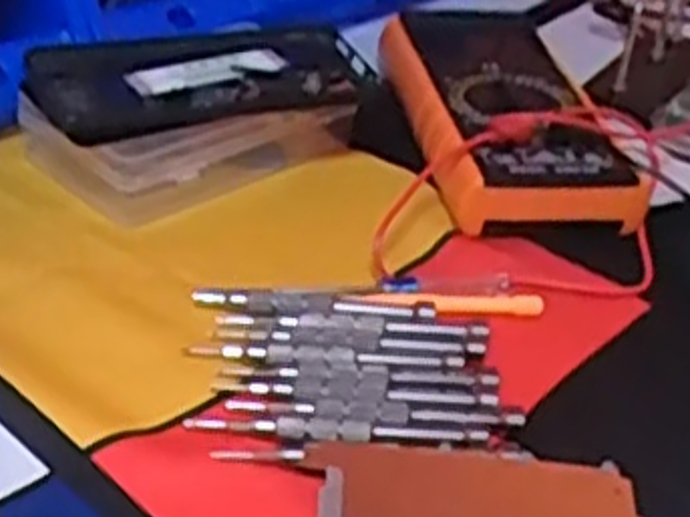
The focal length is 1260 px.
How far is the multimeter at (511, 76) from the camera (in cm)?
61.8
